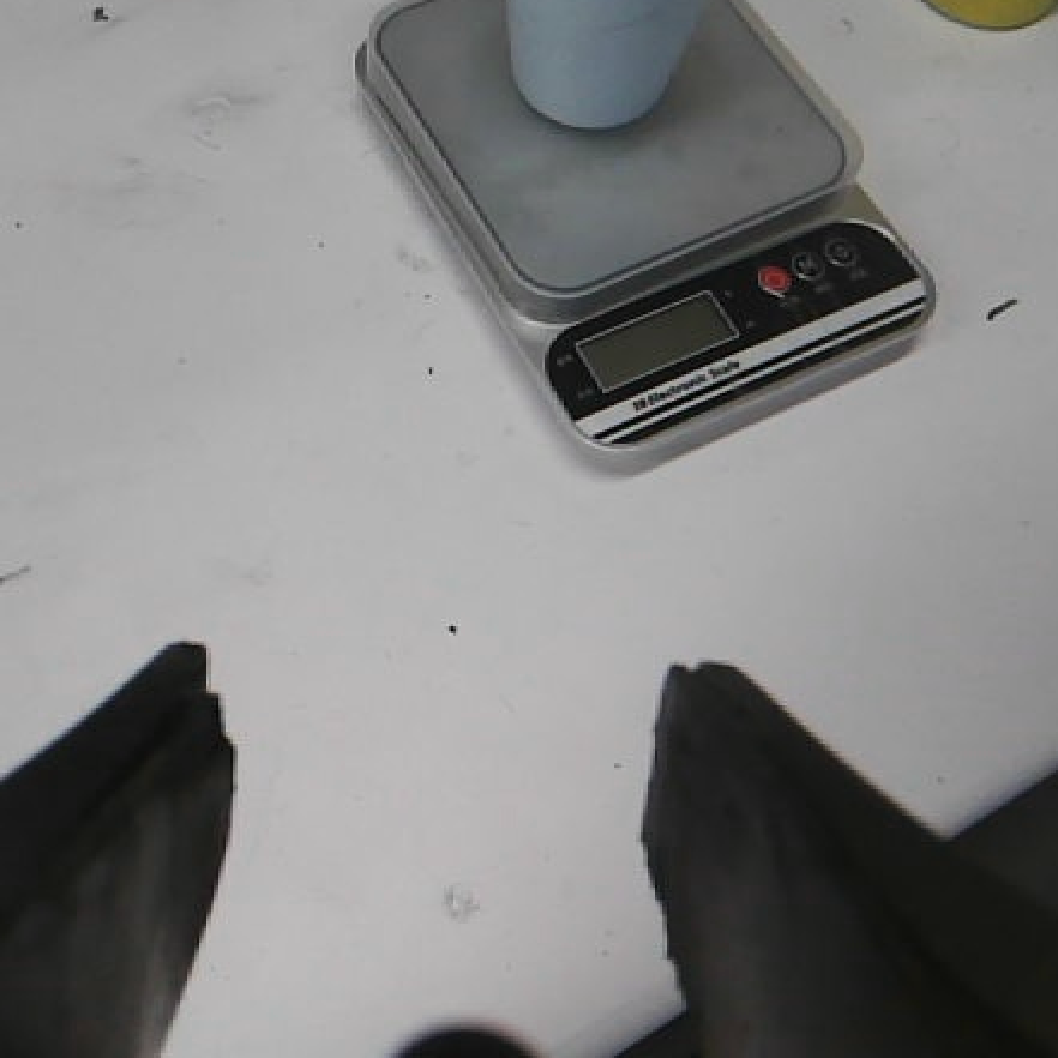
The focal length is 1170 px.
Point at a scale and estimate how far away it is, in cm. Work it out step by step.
Location: (687, 267)
Edge pixels: (480, 280), (810, 80)
Apparent size = √((810 − 480)² + (280 − 80)²) = 386 px
Actual size ≈ 14.6 cm
Depth = focal length × actual size ÷ apparent size = 1170 × 14.6 ÷ 386 = 44.3 cm
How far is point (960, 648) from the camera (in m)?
0.376
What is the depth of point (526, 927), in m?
0.333
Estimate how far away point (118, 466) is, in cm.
39.4
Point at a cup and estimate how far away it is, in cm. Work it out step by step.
Location: (600, 15)
Edge pixels: (509, 37), (689, 37)
Apparent size = 689 − 509 = 180 px
Actual size ≈ 6.0 cm
Depth = focal length × actual size ÷ apparent size = 1170 × 6.0 ÷ 180 = 39.0 cm
